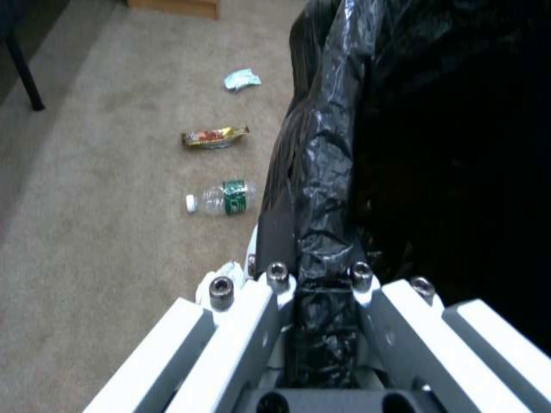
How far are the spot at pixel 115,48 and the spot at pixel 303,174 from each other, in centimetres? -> Approximately 115.4 cm.
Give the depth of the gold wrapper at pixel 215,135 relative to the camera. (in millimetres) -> I'd say 836 mm.
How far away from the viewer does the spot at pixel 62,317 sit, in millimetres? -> About 524 mm.
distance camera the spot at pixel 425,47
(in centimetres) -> 18.0 cm, roughly.
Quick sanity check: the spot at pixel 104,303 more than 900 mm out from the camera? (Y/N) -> N
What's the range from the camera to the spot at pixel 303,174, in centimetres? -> 11.2 cm from the camera.
